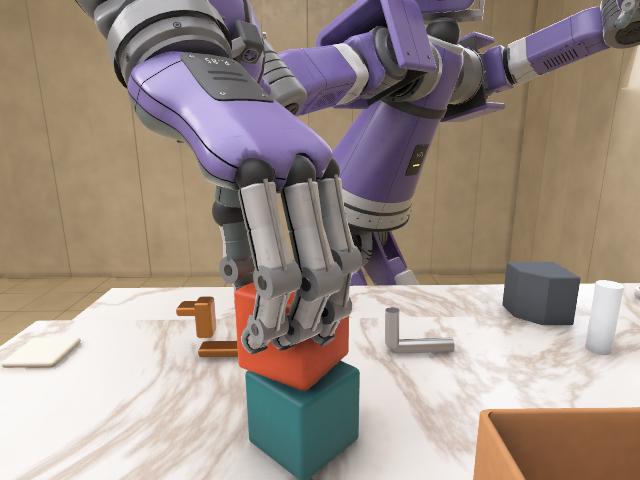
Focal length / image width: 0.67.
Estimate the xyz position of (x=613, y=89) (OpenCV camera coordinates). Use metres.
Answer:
(1.407, -0.722, 2.070)

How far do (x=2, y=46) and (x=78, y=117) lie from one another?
0.623m

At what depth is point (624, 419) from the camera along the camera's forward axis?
156 millimetres

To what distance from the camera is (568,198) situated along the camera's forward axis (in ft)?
8.036

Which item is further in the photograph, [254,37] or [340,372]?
[254,37]

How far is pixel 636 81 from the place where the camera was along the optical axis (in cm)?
192.0

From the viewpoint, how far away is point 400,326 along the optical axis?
1.378ft

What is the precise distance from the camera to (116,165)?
303.5 cm

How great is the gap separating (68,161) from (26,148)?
0.292 metres

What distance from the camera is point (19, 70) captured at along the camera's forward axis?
2870mm

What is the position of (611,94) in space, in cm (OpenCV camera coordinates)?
(140.7, -70.2, 208.4)

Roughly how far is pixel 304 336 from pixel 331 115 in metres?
2.896

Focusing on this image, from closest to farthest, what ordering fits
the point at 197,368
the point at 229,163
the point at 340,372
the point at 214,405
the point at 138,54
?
1. the point at 229,163
2. the point at 138,54
3. the point at 340,372
4. the point at 214,405
5. the point at 197,368

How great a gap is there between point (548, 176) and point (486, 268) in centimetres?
85.9

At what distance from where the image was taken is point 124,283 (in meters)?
3.102

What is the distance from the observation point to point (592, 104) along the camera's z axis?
7.311 feet

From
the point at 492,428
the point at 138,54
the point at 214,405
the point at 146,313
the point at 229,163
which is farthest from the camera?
the point at 146,313

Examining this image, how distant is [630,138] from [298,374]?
90.58 inches

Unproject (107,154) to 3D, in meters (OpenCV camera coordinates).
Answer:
(-1.484, -0.597, 3.015)

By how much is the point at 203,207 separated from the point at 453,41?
2.526 m

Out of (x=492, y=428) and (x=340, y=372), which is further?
(x=340, y=372)

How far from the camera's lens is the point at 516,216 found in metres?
3.093

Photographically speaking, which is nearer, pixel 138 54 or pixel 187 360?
pixel 138 54
